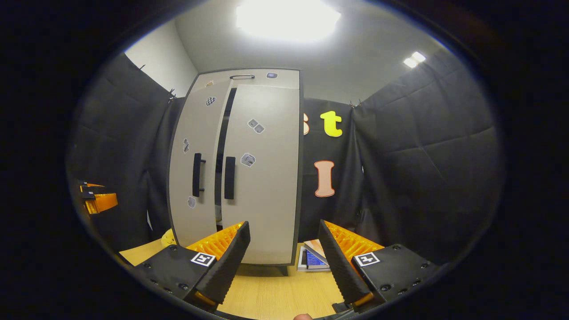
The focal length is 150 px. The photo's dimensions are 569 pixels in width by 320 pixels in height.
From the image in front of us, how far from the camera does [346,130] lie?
1.150 m

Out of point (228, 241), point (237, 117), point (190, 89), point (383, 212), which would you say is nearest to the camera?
point (228, 241)

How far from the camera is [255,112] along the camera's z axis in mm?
418

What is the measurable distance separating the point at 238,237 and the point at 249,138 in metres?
0.343

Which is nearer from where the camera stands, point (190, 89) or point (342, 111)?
point (190, 89)

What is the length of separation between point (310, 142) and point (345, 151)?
31.5 cm

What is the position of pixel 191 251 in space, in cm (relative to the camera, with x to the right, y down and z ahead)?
(-6.5, 6.9, 6.2)

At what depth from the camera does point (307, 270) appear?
48.7cm

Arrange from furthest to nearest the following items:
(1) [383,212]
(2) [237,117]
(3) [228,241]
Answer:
(1) [383,212], (2) [237,117], (3) [228,241]

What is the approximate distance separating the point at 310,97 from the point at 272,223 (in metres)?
1.240

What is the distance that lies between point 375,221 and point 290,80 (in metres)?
1.146

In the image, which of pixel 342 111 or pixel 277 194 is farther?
pixel 342 111

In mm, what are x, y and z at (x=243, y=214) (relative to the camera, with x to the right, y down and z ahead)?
(-125, 172, 384)

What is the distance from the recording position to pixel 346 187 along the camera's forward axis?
1.051 m

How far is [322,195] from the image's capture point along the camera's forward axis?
3.432 feet

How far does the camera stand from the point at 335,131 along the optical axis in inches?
44.83

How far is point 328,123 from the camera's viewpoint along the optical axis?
114.6 cm

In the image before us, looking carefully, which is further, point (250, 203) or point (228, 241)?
point (250, 203)

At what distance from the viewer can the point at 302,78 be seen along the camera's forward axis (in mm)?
545

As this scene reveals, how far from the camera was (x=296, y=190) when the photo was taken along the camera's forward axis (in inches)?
17.63

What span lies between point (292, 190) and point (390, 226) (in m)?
0.785

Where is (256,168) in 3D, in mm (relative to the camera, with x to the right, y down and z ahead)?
(-85, 16, 408)

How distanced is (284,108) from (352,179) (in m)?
0.879
